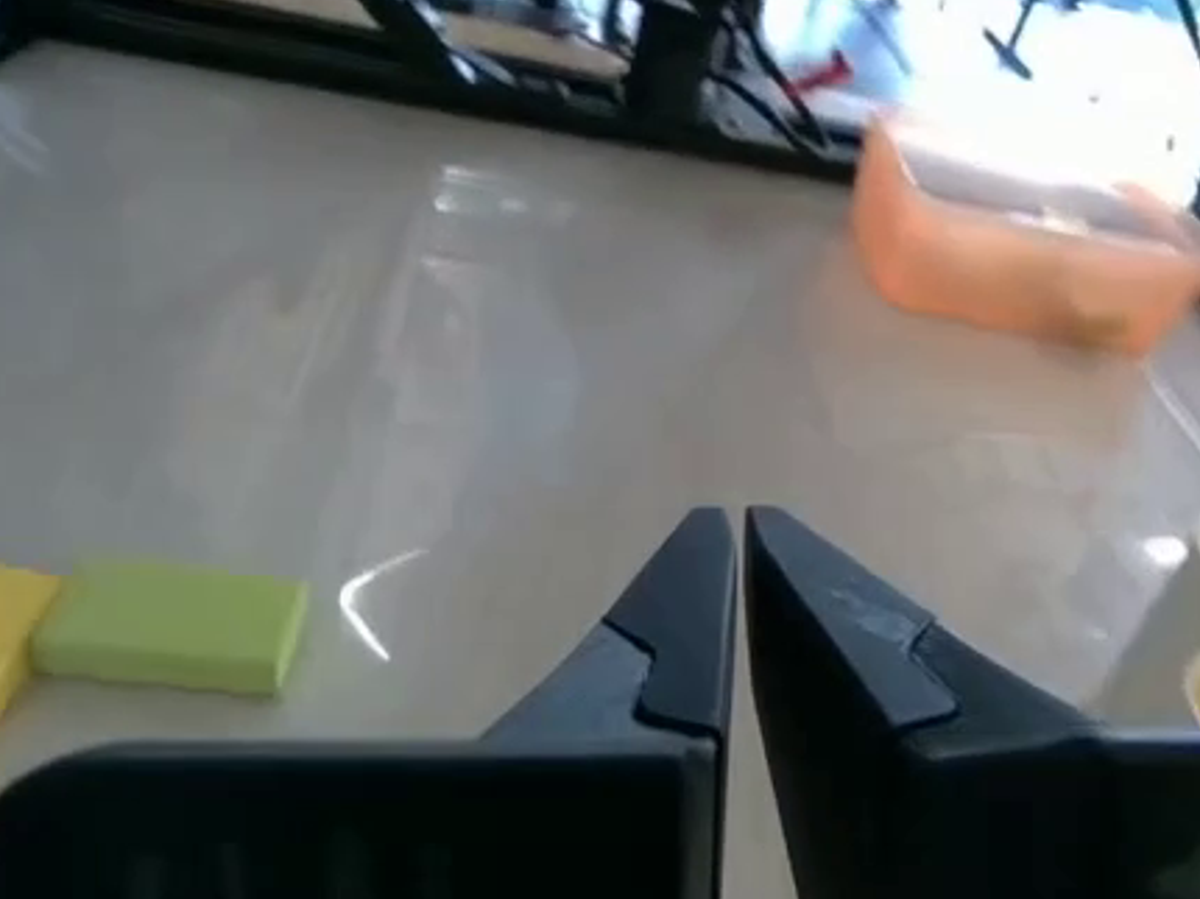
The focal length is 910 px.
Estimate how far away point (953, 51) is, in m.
3.736
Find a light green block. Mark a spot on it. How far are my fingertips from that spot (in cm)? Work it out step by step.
Where the fingertips would meet: at (758, 555), depth ≈ 10.9 cm
Light green block: at (157, 621), depth ≈ 23.7 cm
Ahead = object depth − fingertip depth = 23.7 − 10.9 = 12.8 cm
Right of the fingertips ≈ -14.5 cm
Down from the fingertips ≈ 3.9 cm
Total distance = √(ahead² + right² + down²) = √(12.8² + (-14.5)² + 3.9²) = 19.7 cm
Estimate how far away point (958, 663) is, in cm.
6.9
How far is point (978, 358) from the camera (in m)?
0.467
